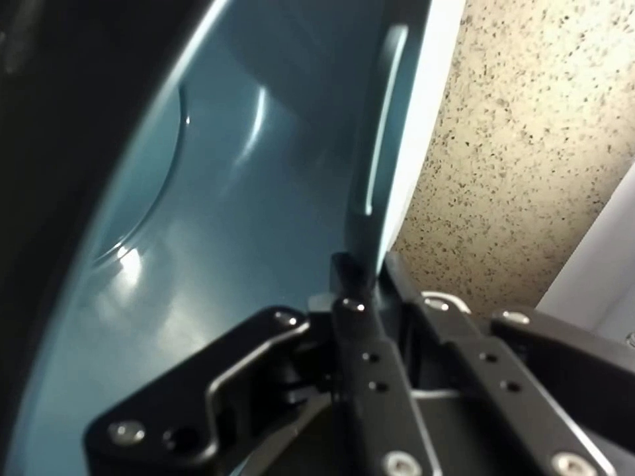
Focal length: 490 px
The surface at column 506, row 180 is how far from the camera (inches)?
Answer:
The photo places the surface at column 506, row 180 at a depth of 16.6 inches.
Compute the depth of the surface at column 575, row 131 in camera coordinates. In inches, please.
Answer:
The depth of the surface at column 575, row 131 is 15.3 inches.
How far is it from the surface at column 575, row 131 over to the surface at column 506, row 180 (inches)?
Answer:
The surface at column 575, row 131 and the surface at column 506, row 180 sit about 2.4 inches from each other.
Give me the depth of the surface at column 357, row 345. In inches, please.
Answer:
The photo places the surface at column 357, row 345 at a depth of 4.1 inches.
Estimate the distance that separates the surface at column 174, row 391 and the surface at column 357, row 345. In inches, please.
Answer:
Measured point to point, the surface at column 174, row 391 and the surface at column 357, row 345 are 1.5 inches apart.
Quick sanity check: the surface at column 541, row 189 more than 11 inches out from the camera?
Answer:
Yes.
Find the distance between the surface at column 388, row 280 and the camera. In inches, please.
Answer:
The camera sees the surface at column 388, row 280 at a depth of 6.1 inches.
